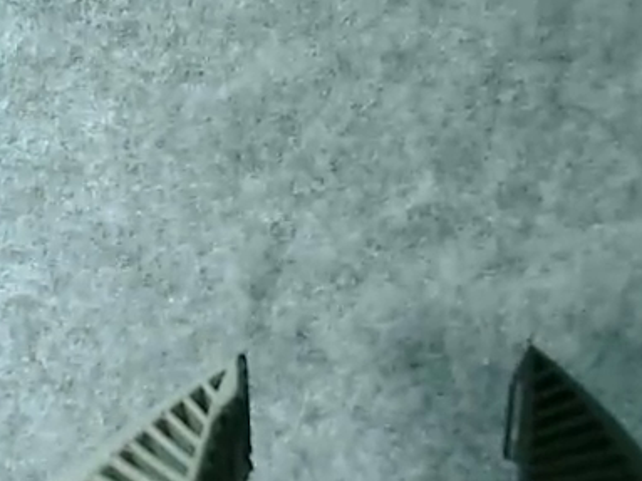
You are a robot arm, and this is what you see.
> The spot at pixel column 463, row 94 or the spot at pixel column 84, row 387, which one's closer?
The spot at pixel column 463, row 94
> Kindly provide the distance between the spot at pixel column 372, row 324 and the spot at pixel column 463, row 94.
5.0 cm
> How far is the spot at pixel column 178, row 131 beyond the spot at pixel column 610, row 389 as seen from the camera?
4.8 cm
